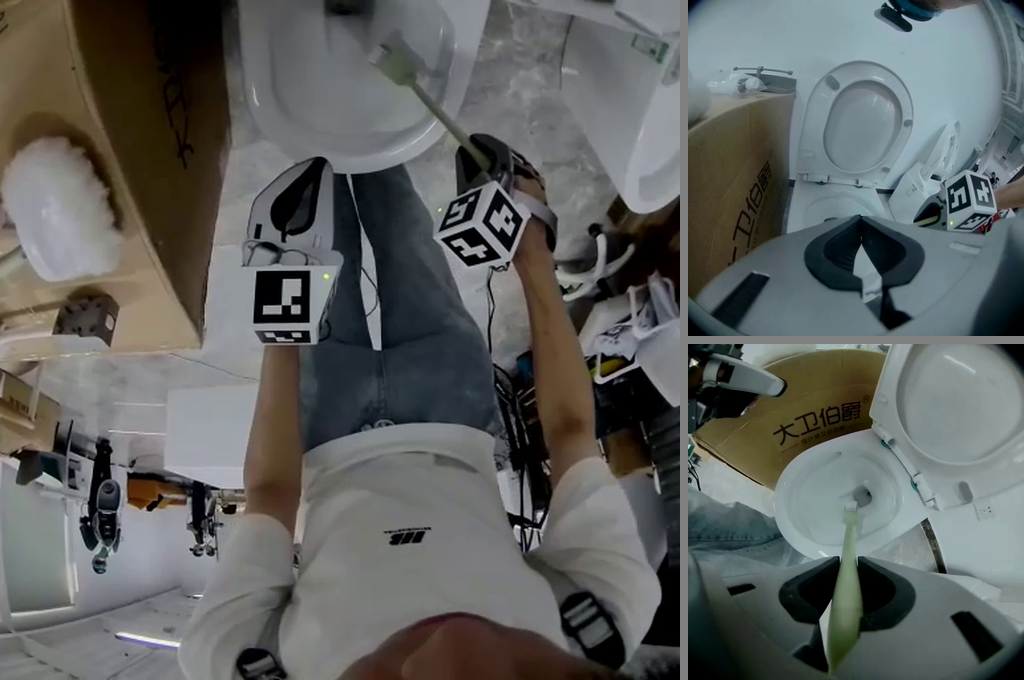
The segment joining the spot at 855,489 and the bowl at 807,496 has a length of 22.8 cm.
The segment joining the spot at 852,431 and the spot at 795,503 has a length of 40.7 cm.
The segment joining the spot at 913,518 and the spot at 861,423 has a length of 44.6 cm.
